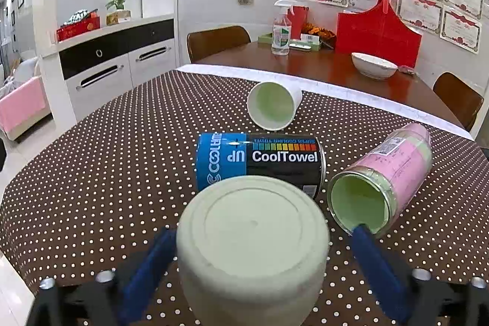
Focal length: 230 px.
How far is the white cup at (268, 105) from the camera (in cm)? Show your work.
True size ≈ 7.5 cm
Edges: (247, 101), (296, 111)
Size in the image = √((296 − 247)² + (111 − 101)²) = 50 px
Depth = focal length × true size / size in the image = 230 × 7.5 / 50 = 34.5 cm
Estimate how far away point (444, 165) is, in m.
0.302
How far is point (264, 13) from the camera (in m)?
1.154
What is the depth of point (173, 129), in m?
0.332
